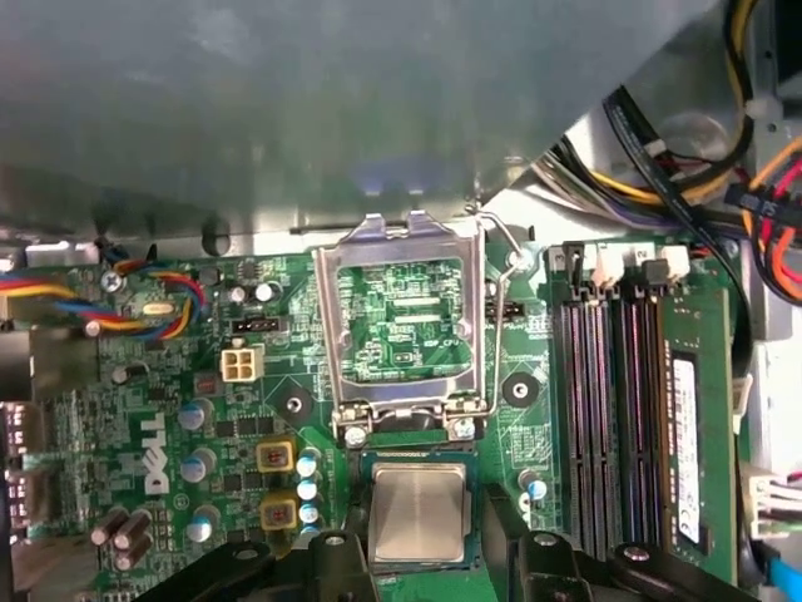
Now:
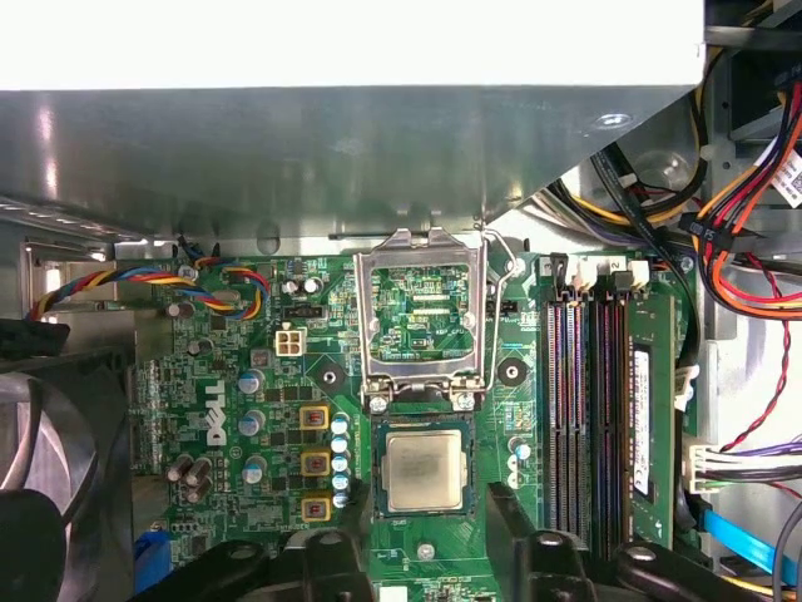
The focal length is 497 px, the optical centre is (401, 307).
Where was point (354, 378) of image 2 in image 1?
[324, 404]
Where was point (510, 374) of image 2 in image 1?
[518, 393]
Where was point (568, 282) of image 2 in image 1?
[586, 277]
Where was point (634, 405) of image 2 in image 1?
[675, 428]
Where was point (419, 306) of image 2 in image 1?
[402, 313]
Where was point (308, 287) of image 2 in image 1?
[261, 294]
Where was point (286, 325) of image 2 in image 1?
[237, 342]
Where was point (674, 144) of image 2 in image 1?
[708, 104]
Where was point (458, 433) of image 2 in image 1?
[457, 466]
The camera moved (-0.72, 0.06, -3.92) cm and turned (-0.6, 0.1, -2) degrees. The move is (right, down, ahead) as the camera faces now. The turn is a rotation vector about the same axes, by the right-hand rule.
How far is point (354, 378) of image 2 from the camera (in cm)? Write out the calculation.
Same point in image 1: (324, 404)
Lens distortion: small
Without the rotation = (324, 404) rotated by (0.6, -0.1, 2) degrees = (320, 396)
Shift in x = 320 − 354 = -34 px
Pixels from centre = 320 − 401 = -81 px
Depth = (focal length × move right − pixels from centre × move ahead) / shift = (497 × (-0.72) − (-81) × (-3.92)) / (-34) = (-357.84 − 317.52) / (-34) = -675.36 / (-34) = 19.9 cm
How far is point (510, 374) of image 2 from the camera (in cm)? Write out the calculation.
Same point in image 1: (518, 393)
Lens distortion: small
Without the rotation = (518, 393) rotated by (0.6, -0.1, 2) degrees = (514, 392)
Shift in y = 392 − 374 = 18 px
Pixels from centre = 392 − 307 = 85 px
Depth = (focal length × move down − pixels from centre × move ahead) / shift = (497 × 0.06 − 85 × (-3.92)) / 18 = (29.82 − (-333.2)) / 18 = 363.02 / 18 = 20.2 cm
